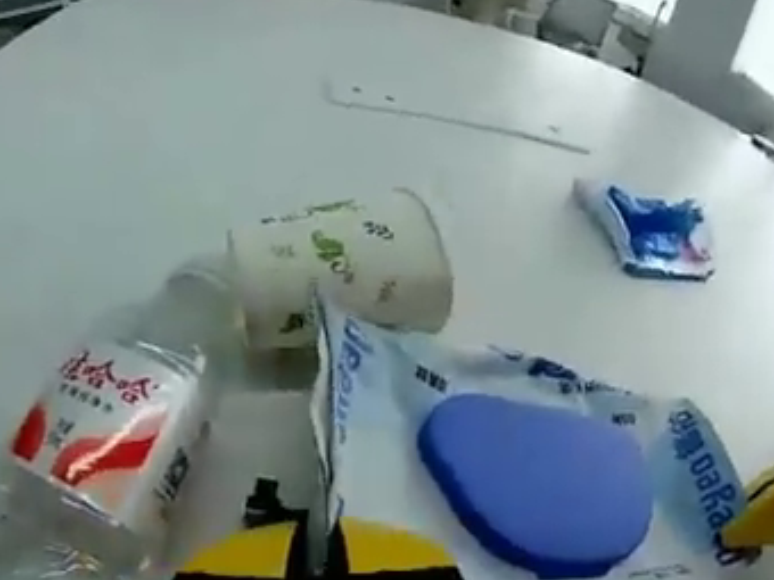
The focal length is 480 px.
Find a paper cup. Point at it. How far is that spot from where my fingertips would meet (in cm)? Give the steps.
Where the fingertips would meet: at (309, 496), depth ≈ 12.4 cm
Paper cup: at (344, 262), depth ≈ 17.7 cm
Ahead = object depth − fingertip depth = 17.7 − 12.4 = 5.3 cm
Right of the fingertips ≈ 1.2 cm
Down from the fingertips ≈ -6.9 cm
Distance = √(ahead² + right² + down²) = √(5.3² + 1.2² + (-6.9)²) = 8.8 cm
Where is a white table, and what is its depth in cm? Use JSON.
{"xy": [30, 155], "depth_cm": 30.1}
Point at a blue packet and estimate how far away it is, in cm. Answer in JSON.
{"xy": [645, 226], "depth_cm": 32.0}
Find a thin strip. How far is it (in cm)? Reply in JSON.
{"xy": [465, 119], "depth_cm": 43.0}
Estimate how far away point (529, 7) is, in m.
2.637
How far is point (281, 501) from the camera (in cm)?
16.6
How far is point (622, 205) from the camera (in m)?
0.310
